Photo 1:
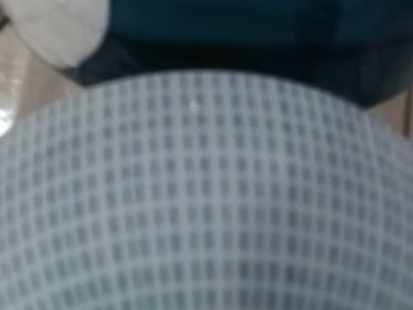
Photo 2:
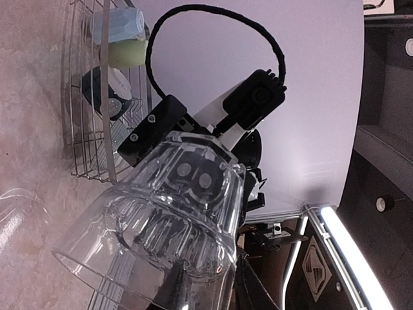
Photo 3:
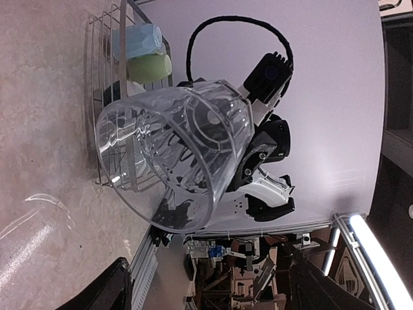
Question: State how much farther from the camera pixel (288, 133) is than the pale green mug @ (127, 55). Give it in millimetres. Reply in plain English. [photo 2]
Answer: Pixel (288, 133) is farther from the camera than the pale green mug @ (127, 55) by 351 mm.

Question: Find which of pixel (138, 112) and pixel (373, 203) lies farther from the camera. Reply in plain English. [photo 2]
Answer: Between pixel (138, 112) and pixel (373, 203), the greater distance from the camera belongs to pixel (373, 203).

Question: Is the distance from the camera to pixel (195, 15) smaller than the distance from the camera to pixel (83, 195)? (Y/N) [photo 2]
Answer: N

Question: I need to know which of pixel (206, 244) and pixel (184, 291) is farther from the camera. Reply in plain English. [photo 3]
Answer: From the camera's viewpoint, the farther of pixel (206, 244) and pixel (184, 291) is pixel (206, 244).

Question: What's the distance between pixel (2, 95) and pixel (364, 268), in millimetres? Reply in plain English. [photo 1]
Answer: The straight-line distance between pixel (2, 95) and pixel (364, 268) is 160 mm.

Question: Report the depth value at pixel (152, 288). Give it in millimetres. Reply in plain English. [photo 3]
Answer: Looking through the camera, pixel (152, 288) is about 607 mm away.

